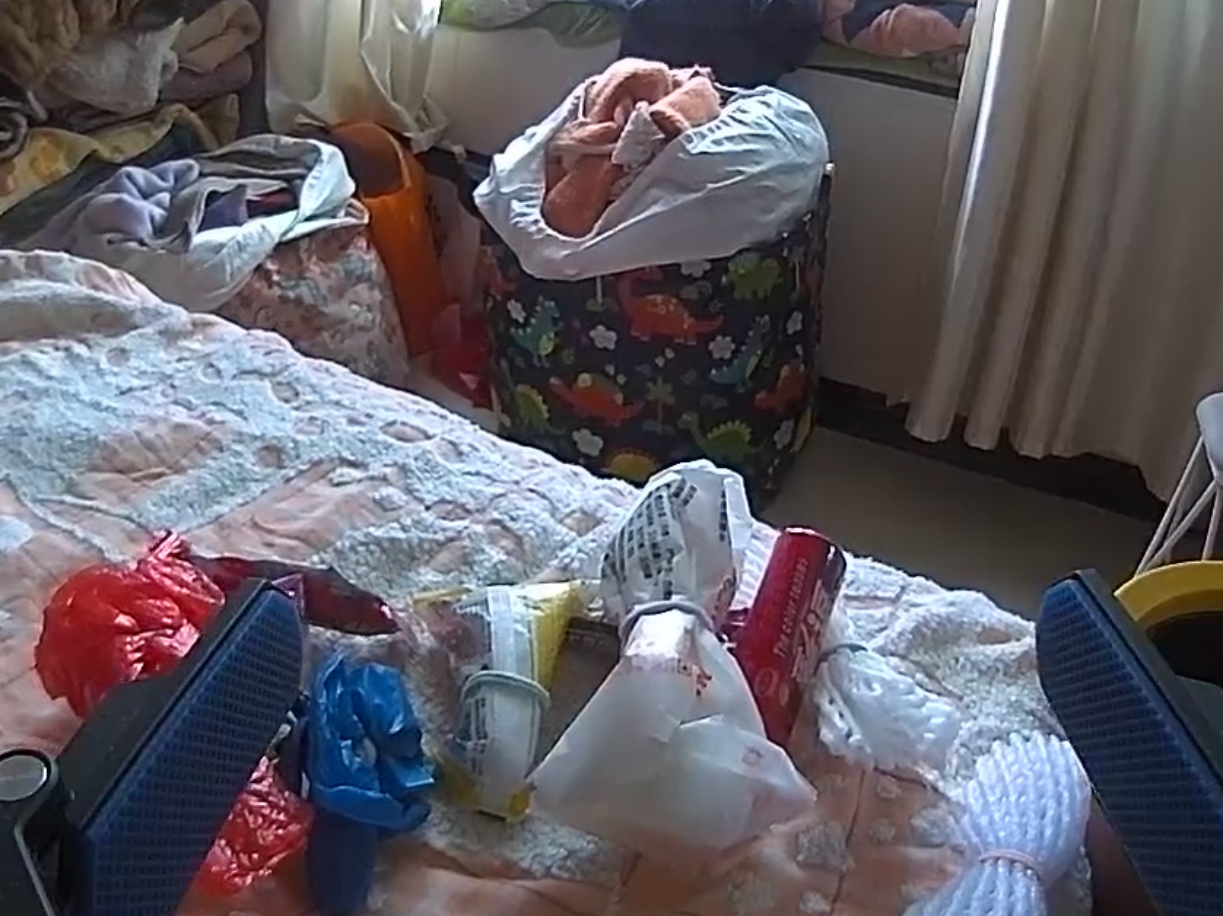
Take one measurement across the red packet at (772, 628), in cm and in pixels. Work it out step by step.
Real span ≈ 3.5 cm
Opposite edges: (732, 615), (822, 646)
Span in the image = sqrt((822 - 732)^2 + (646 - 615)^2) = 95 px
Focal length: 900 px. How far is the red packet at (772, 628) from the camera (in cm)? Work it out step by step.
Depth = focal length * real span / span in the image = 900 * 3.5 / 95 = 33.2 cm
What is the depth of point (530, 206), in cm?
121.1
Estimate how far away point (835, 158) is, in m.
1.473
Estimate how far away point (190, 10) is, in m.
1.507
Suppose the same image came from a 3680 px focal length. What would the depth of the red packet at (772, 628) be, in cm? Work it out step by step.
Depth = focal length * real span / span in the image = 3680 * 3.5 / 95 = 135.6 cm
